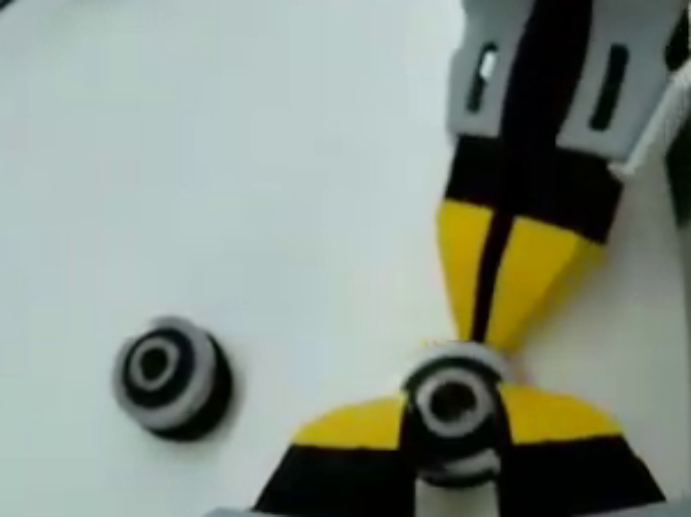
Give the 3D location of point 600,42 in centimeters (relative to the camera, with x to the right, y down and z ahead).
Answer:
(7.0, -5.9, 11.3)

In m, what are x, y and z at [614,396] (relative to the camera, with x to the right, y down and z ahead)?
(0.080, 0.047, 0.132)

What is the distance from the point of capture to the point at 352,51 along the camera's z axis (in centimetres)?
28.6

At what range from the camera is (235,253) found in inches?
8.11

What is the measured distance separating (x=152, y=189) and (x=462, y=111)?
0.17 metres

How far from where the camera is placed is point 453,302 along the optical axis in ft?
0.48

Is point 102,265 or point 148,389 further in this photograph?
point 102,265

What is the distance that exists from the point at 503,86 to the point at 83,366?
19.9 cm

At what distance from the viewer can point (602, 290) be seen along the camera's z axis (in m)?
0.15

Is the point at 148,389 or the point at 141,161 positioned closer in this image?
the point at 148,389

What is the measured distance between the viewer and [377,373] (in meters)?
0.16

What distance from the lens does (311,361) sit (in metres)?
0.17

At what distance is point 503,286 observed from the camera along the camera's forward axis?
132mm

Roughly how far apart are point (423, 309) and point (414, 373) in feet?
0.12

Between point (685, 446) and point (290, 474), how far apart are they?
0.378ft

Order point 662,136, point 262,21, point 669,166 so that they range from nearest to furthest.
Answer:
point 662,136
point 669,166
point 262,21

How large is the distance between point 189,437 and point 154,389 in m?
0.02

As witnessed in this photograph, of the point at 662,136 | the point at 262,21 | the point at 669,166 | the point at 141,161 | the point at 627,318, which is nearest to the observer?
the point at 662,136

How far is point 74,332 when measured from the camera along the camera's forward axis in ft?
0.66

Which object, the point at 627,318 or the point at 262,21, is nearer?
the point at 627,318

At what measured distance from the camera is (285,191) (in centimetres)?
22.1

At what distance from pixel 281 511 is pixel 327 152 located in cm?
18.3

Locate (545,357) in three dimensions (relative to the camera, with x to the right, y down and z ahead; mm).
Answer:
(63, 34, 147)
